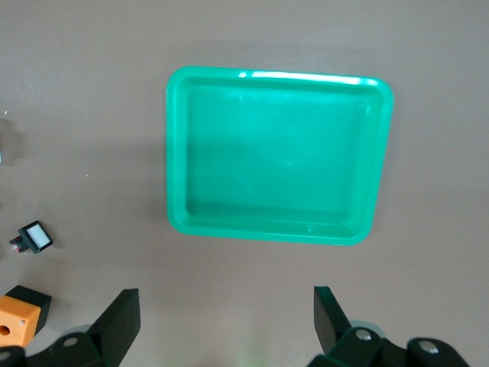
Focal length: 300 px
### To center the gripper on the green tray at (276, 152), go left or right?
Right, that's it.

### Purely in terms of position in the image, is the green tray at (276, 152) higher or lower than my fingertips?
In the image, the green tray at (276, 152) appears higher than the fingertips.

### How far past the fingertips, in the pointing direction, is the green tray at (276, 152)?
About 32.3 cm, forward only.

